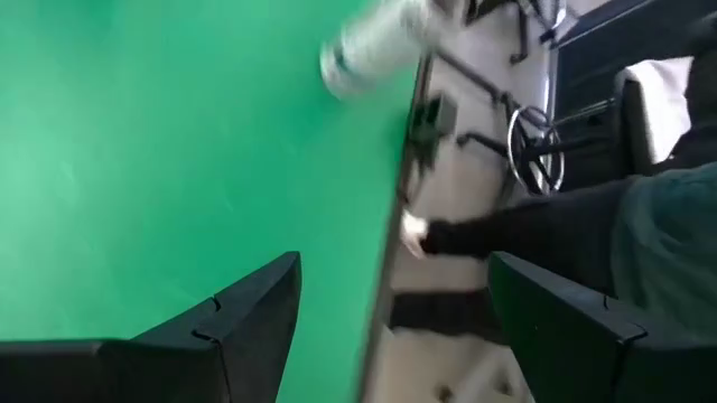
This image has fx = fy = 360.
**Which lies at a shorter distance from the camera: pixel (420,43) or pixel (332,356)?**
pixel (420,43)

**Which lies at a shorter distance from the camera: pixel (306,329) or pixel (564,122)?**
pixel (306,329)

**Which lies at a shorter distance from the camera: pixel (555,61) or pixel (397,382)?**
pixel (397,382)

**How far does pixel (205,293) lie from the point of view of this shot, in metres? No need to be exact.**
0.31

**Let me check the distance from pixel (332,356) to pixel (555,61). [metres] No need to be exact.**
2.53

